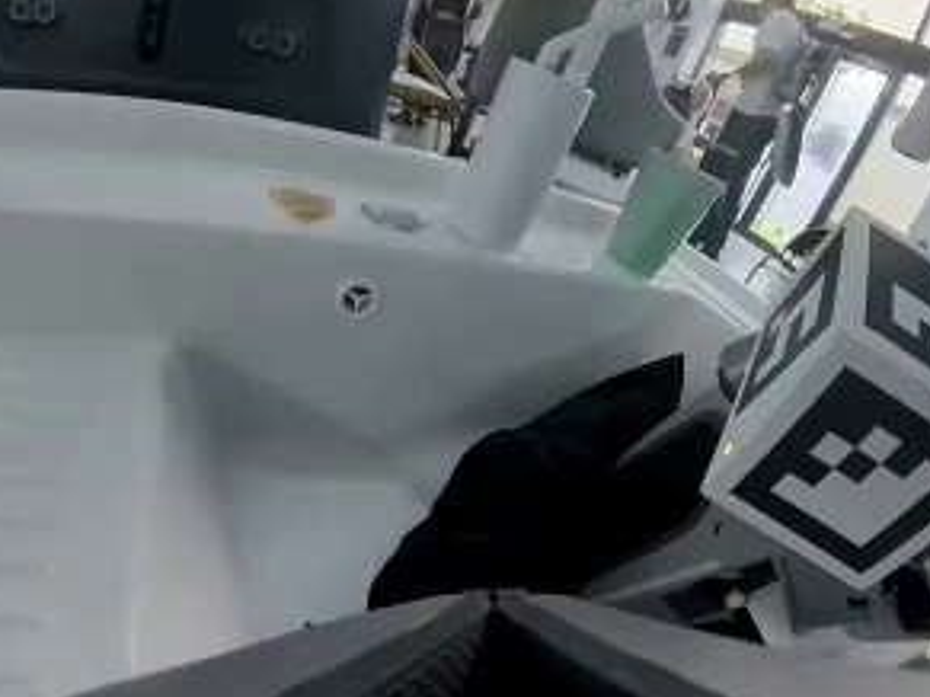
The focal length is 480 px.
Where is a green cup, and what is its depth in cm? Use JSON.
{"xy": [669, 199], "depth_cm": 35.2}
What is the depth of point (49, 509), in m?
0.118
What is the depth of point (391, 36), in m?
0.500
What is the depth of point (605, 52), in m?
0.718
